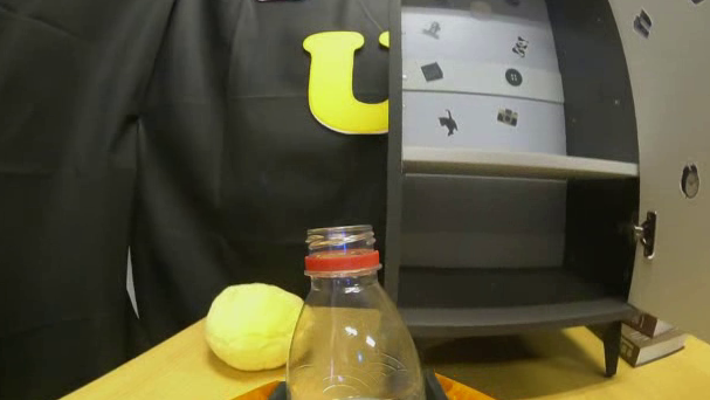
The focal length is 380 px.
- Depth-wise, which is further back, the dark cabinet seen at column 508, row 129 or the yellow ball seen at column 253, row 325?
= dark cabinet
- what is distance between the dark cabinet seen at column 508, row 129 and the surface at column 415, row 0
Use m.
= 0.362
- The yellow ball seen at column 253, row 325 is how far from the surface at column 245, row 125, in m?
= 0.597
